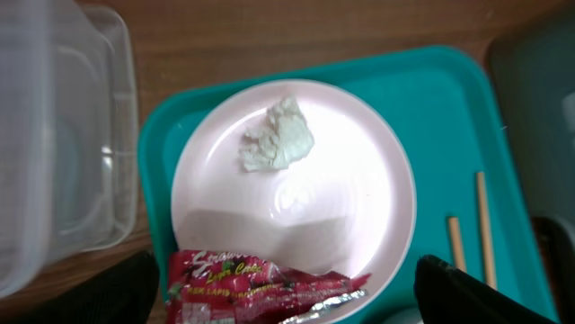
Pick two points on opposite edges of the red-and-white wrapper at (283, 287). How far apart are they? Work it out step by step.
True span ≈ 12.6 cm
Edges: (171, 287), (360, 287)
Span in pixels = 360 - 171 = 189 px
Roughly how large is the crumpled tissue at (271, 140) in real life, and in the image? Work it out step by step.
True span ≈ 6.0 cm
Edges: (241, 160), (305, 120)
Span in pixels = √((305 - 241)² + (160 - 120)²) = 75 px
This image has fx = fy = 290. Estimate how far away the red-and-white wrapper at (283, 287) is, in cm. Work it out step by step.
Depth = focal length × true span / span in pixels = 290 × 12.6 / 189 = 19.3 cm
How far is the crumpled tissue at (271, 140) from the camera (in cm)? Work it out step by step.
Depth = focal length × true span / span in pixels = 290 × 6.0 / 75 = 23.2 cm
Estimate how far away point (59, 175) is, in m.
0.22
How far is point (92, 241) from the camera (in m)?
0.22
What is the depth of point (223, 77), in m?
0.25
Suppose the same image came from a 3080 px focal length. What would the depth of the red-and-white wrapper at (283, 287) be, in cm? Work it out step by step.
Depth = focal length × true span / span in pixels = 3080 × 12.6 / 189 = 205.3 cm
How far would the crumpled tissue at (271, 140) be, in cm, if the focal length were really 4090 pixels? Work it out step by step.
Depth = focal length × true span / span in pixels = 4090 × 6.0 / 75 = 327.2 cm
